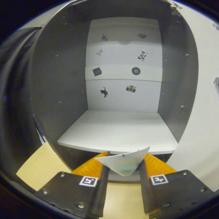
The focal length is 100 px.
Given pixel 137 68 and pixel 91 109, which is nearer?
pixel 137 68

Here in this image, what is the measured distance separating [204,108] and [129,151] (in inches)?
7.78

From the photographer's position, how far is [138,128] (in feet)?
1.052

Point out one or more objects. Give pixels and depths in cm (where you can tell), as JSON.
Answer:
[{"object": "cabinet", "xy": [57, 91], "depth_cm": 27.5}, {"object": "light wooden tabletop", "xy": [39, 165]}, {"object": "bluish tint", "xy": [124, 161]}]

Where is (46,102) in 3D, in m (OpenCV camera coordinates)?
(-0.171, -0.023, 0.228)

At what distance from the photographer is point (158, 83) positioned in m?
0.406

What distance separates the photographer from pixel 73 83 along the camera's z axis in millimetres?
358

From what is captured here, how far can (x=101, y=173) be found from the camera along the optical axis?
82mm

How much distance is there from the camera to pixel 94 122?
371 mm

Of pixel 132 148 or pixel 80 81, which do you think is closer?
pixel 132 148

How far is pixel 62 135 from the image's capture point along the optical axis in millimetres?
290

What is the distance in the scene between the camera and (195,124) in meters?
0.134

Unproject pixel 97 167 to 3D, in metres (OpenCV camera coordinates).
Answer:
(-0.016, 0.075, 0.096)

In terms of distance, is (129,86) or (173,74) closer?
(173,74)

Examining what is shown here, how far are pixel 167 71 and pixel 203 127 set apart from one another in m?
0.309

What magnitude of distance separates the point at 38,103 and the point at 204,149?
0.358 meters

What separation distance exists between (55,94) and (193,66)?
1.226ft

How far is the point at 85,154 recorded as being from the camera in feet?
1.449
